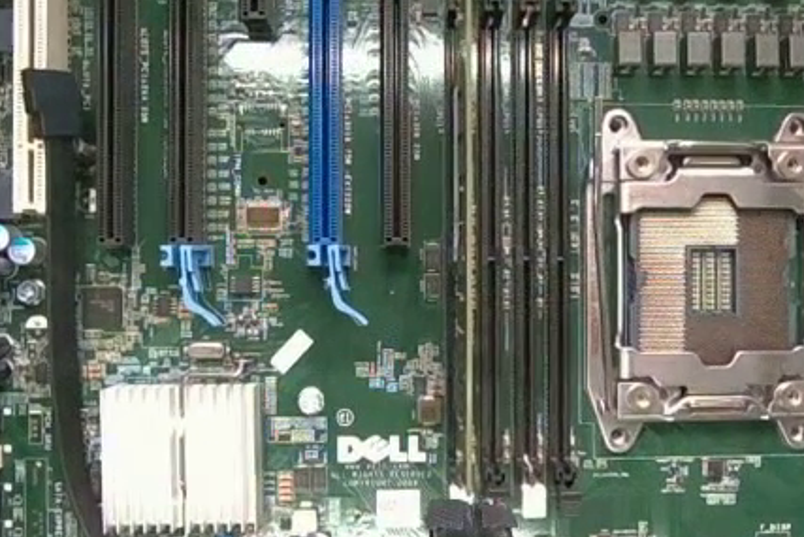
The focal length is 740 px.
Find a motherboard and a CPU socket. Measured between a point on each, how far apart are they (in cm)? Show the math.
Motherboard: at (473, 193), depth ≈ 22.1 cm
CPU socket: at (707, 234), depth ≈ 22.3 cm
Offset in the image plane ≈ 7.2 cm
Depth offset = 22.3 - 22.1 = 0.2 cm
Straight-line distance = √(offset in the image plane² + depth offset²) = √(7.2² + 0.2²) = 7.2 cm
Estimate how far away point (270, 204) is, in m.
0.221
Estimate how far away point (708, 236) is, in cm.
22.3
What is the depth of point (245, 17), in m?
0.211
